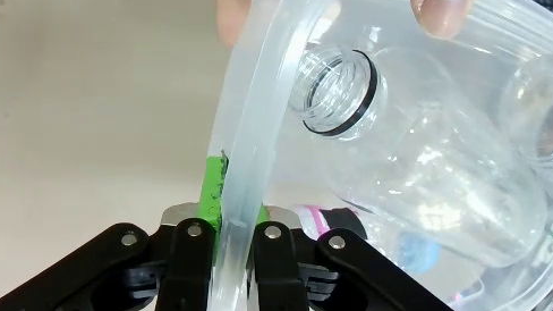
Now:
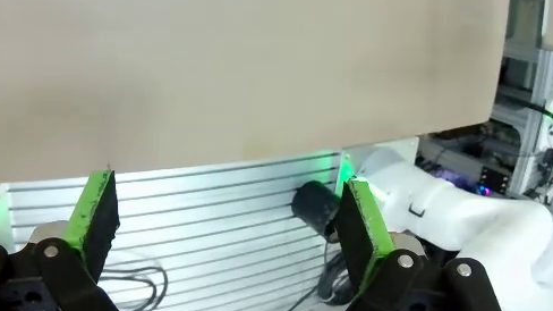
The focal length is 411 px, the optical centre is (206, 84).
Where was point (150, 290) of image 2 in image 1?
out of view
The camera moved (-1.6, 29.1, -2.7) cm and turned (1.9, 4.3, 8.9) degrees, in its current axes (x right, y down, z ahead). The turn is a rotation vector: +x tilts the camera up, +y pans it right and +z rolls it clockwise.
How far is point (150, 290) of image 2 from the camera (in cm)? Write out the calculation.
Same point in image 1: out of view, so can't triangulate
Estimated depth ~ 65.4 cm
